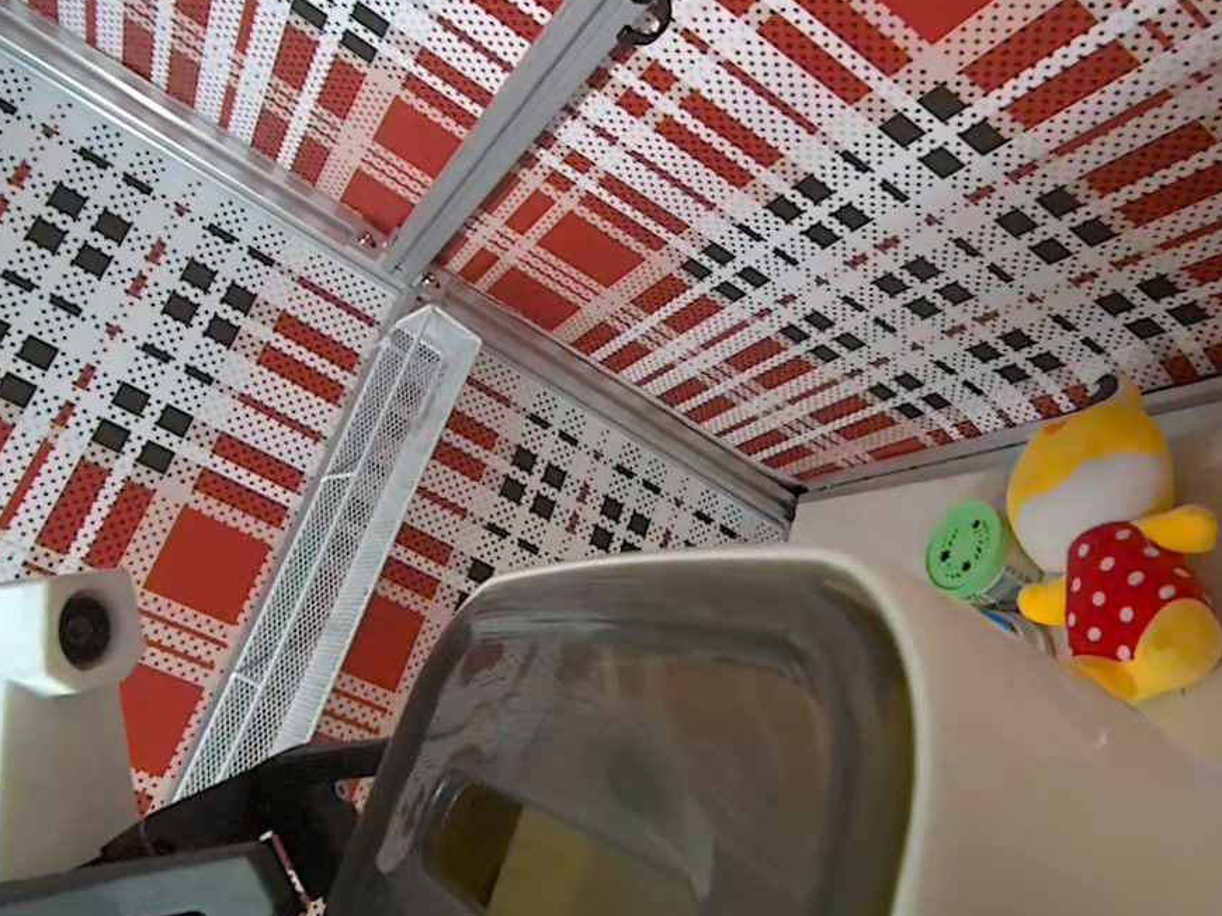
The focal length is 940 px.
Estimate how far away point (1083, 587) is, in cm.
56.2
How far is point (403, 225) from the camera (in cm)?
80.0
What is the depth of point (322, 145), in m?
0.737
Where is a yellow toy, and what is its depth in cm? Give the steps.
Pixel: (1097, 517)
Opposite edges: (1038, 432), (1191, 683)
Size in the image = √((1191 − 1038)² + (683 − 432)²) = 294 px
True size ≈ 16.7 cm
Distance from the camera = focal length × true size ÷ size in the image = 940 × 16.7 ÷ 294 = 53.4 cm
